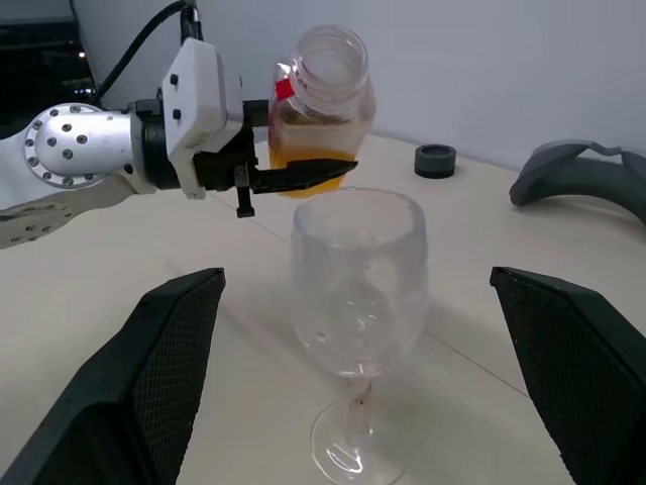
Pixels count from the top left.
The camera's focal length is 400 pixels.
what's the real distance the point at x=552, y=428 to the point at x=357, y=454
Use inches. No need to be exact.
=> I'd say 8 in.
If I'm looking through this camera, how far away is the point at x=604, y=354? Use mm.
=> 64 mm.
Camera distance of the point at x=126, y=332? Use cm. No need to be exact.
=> It's roughly 7 cm from the lens.
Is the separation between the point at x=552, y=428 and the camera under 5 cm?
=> No
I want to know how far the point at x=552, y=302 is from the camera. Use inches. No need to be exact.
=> Estimated at 3 in.
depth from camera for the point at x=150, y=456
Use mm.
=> That's 61 mm.
